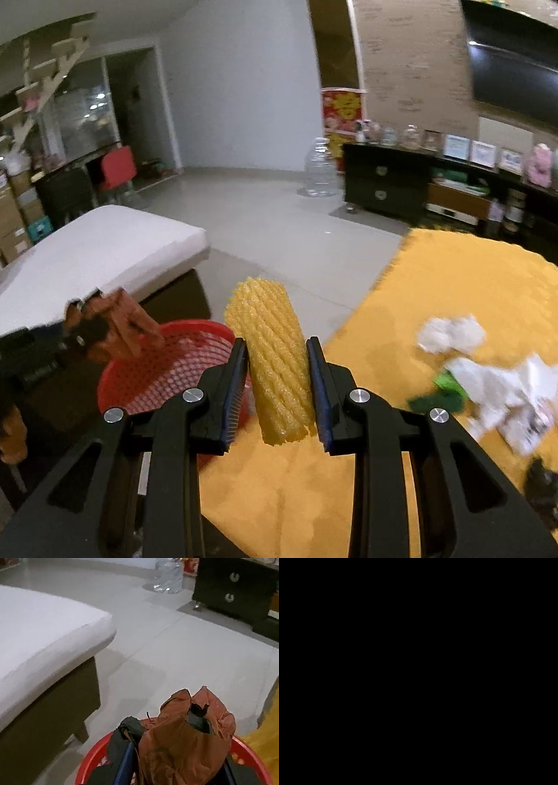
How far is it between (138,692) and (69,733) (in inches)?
15.75

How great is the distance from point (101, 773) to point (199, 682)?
3.068 feet

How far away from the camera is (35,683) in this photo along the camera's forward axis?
383mm

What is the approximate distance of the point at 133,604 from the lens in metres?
1.626

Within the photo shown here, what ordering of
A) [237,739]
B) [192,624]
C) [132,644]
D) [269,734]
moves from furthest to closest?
[192,624]
[132,644]
[269,734]
[237,739]

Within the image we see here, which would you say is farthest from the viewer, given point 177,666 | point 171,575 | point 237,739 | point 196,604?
point 171,575

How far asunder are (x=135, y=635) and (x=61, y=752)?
2.509 feet

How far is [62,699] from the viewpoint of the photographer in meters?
0.507

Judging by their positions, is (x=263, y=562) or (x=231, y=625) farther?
(x=231, y=625)

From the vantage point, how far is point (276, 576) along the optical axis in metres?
1.157

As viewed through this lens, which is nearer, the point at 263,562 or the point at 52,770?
the point at 52,770

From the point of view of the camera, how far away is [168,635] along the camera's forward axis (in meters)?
1.283

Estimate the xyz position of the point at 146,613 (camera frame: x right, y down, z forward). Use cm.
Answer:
(4.2, -37.0, 150.5)

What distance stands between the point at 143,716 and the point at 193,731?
747mm

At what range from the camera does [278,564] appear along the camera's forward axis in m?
1.160

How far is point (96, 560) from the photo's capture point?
2.417m

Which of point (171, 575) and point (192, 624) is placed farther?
point (171, 575)

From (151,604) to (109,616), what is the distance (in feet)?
3.864

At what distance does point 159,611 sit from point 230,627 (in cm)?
46.8

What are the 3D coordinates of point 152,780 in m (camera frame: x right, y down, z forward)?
(0.005, 0.045, 0.092)

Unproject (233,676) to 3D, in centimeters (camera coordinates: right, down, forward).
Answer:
(42.3, 1.8, 102.5)

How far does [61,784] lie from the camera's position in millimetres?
611

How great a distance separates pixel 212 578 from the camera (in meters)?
1.372
